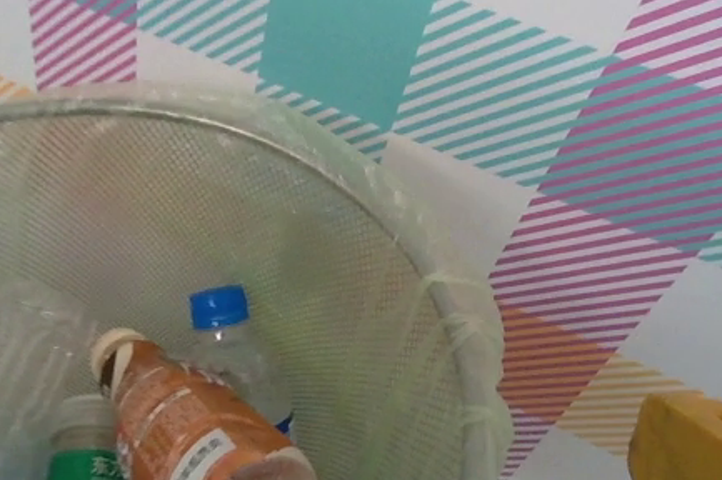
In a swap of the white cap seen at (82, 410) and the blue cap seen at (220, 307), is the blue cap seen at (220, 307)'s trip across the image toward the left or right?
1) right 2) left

2

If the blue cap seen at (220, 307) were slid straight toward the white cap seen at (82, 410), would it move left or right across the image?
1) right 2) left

2

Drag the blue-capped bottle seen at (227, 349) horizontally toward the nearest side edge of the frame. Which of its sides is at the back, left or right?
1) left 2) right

2

